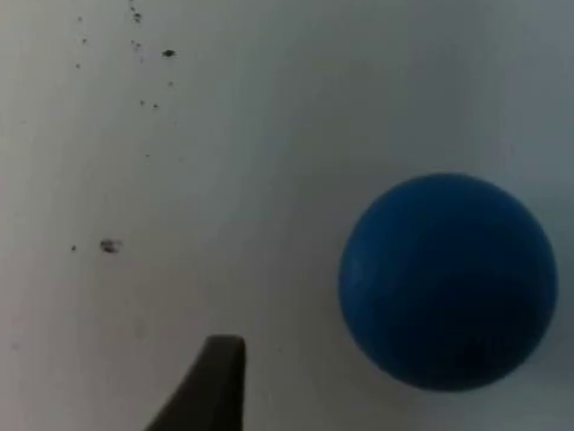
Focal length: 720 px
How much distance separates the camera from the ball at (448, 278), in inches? Its depth is about 5.4 in.
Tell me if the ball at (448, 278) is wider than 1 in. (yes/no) Yes.
